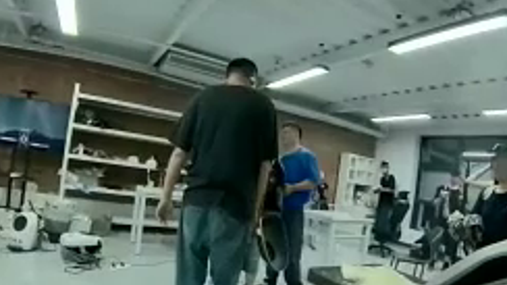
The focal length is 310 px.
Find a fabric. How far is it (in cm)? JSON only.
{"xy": [225, 130], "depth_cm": 147.7}
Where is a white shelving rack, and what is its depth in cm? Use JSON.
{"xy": [156, 144], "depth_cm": 488.3}
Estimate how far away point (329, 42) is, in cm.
370.9
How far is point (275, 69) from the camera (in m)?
4.98
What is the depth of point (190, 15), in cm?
318.0
